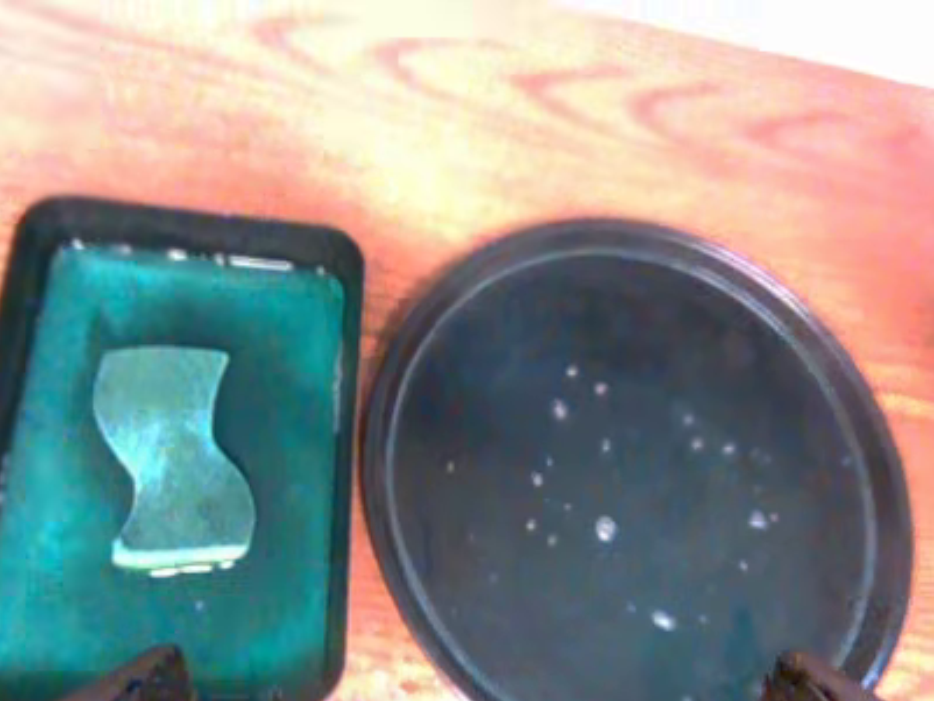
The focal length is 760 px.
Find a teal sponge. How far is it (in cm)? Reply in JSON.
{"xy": [168, 455], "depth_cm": 38.6}
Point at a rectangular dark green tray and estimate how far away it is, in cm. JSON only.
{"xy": [8, 466], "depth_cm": 38.9}
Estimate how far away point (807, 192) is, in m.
0.61
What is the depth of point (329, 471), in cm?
43.1
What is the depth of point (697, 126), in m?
0.60
